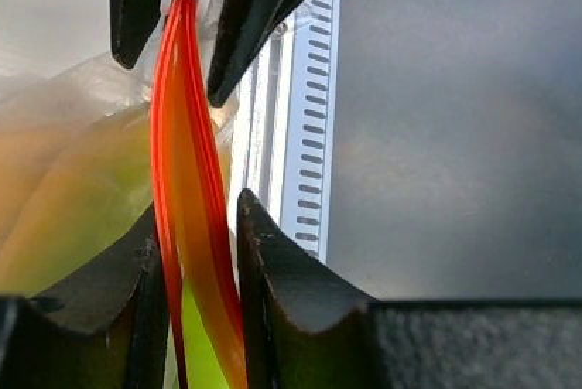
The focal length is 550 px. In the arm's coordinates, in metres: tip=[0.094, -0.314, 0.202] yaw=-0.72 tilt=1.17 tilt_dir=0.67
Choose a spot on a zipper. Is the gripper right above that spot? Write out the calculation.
Zipper: at (212, 169)
Spot straight below the gripper: (78, 241)
Error right in the image ≈ -0.007 m, after correcting for the viewing angle (in raw pixels, the point is right of the landing spot)
Error up in the image ≈ 0.005 m
Image right, in the arm's axes = (cos(yaw), sin(yaw)) = (cos(-0.72), sin(-0.72)) = (0.752, -0.659)
Image up, in the arm's axes = (-sin(yaw), cos(yaw)) = (0.659, 0.752)
Move = error right × image right + error up × image up = -0.007 × (0.752, -0.659) + 0.005 × (0.659, 0.752) = (-0.002, 0.008) m
Goal = tip + move = (0.094, -0.314) + (-0.002, 0.008) = (0.092, -0.306) m
Length of the move = √((-0.002)² + 0.008²) = 0.008 m
Lined up (within 0.02 m)? 0.008 < 0.02, so yes
